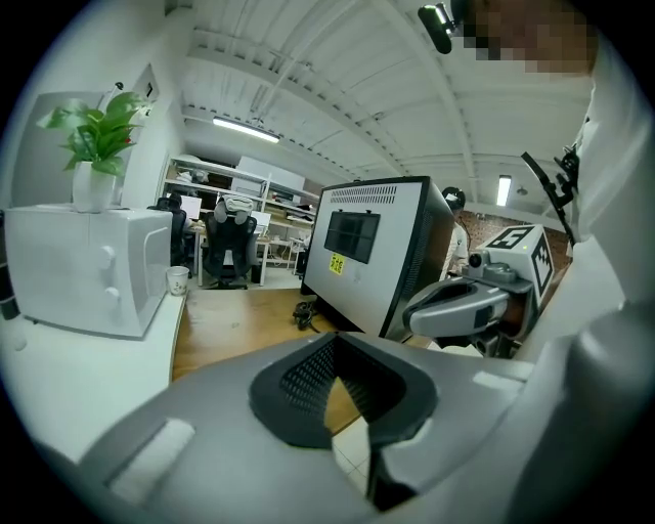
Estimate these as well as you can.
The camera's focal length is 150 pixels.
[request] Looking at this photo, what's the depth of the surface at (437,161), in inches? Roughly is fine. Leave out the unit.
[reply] 89
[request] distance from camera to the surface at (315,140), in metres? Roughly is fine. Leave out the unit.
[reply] 2.69
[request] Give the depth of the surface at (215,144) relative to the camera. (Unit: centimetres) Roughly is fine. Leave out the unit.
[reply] 241
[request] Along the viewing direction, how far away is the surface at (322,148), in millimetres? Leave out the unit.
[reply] 2970
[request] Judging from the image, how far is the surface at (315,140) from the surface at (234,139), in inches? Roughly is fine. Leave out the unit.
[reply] 68
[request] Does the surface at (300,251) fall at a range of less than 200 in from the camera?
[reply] yes
